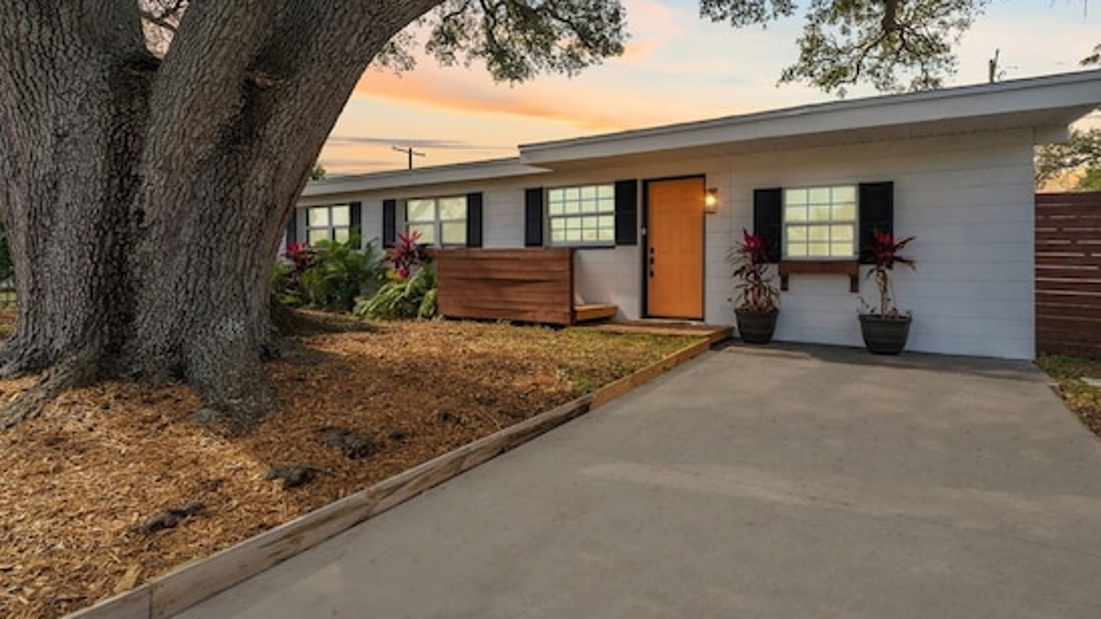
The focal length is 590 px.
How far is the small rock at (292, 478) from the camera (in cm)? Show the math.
Edges: (265, 476), (317, 475)
Actual span ≈ 24.0 cm
Span in the image = √((317 − 265)² + (476 − 475)²) = 52 px
Distance = focal length × actual span / span in the image = 590 × 24.0 / 52 = 272.3 cm
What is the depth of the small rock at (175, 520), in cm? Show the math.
Edges: (139, 527), (205, 508)
Actual span ≈ 26.2 cm
Span in the image = √((205 − 139)² + (527 − 508)²) = 69 px
Distance = focal length × actual span / span in the image = 590 × 26.2 / 69 = 224.0 cm
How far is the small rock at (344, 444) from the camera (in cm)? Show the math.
Edges: (320, 429), (371, 454)
Actual span ≈ 29.6 cm
Span in the image = √((371 − 320)² + (454 − 429)²) = 57 px
Distance = focal length × actual span / span in the image = 590 × 29.6 / 57 = 306.4 cm
